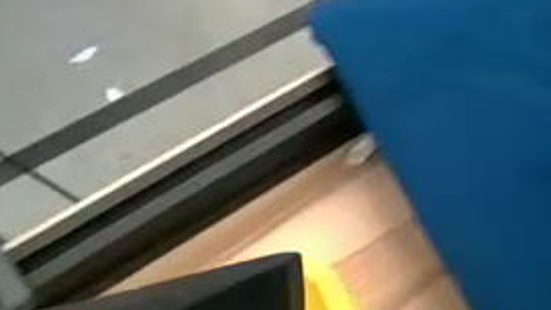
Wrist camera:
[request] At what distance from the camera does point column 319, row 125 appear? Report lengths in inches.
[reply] The depth is 9.3 inches.
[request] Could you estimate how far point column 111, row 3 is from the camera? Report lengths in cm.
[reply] It's roughly 175.7 centimetres from the lens.
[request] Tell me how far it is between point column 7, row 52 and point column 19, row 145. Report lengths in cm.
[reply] Roughly 32.3 centimetres in a straight line.
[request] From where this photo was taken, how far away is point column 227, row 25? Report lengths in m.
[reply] Around 1.617 metres.
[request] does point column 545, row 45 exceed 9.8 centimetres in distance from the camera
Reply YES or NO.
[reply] YES
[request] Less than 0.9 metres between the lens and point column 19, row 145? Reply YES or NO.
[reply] NO
